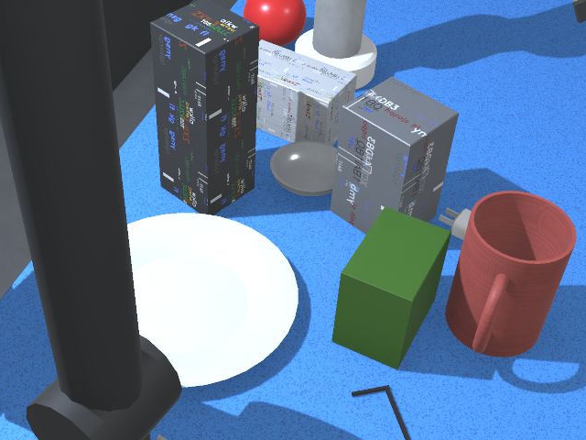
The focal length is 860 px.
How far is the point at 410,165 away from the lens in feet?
2.441

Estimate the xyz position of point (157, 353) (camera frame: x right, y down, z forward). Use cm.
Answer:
(-7.1, 7.0, 45.5)

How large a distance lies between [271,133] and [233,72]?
7.52 inches

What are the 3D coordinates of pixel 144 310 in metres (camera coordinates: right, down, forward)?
(-0.127, 0.077, 0.736)

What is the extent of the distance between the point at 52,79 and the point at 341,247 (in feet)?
1.757

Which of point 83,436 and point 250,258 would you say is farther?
point 250,258

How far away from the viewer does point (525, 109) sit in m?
0.990

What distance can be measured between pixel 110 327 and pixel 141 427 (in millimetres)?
79

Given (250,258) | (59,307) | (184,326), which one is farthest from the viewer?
(250,258)

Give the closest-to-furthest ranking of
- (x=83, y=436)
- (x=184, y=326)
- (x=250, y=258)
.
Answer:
(x=83, y=436)
(x=184, y=326)
(x=250, y=258)

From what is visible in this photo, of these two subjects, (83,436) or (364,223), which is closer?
(83,436)

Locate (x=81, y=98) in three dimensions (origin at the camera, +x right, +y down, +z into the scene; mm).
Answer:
(-75, -43, 306)

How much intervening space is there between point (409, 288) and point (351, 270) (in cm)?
4.7

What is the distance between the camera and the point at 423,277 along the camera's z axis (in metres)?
0.670

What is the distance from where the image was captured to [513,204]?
2.346 feet

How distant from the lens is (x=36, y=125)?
0.307 meters

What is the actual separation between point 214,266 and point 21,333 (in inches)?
6.86

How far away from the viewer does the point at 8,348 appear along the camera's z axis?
70.4cm

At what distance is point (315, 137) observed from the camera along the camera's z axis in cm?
89.9

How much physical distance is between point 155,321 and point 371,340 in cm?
18.2

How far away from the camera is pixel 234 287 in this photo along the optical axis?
0.761 meters

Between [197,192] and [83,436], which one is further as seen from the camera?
[197,192]

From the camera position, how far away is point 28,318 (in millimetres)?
728
